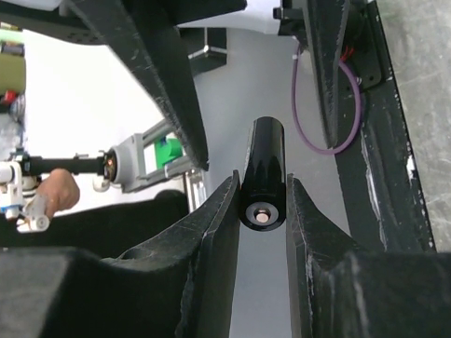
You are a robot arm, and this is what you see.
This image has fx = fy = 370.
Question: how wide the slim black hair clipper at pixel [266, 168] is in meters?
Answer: 0.016 m.

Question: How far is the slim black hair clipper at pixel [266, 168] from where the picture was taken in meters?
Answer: 0.146 m.

